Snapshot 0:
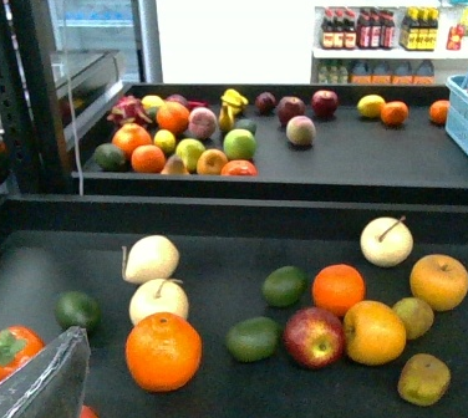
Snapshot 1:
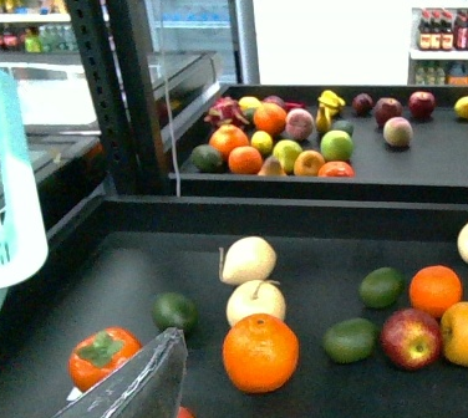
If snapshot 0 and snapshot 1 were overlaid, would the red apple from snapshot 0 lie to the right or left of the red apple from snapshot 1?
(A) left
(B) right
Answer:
A
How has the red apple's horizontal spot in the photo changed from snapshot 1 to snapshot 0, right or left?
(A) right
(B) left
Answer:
B
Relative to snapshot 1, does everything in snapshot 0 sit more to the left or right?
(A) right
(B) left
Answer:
B
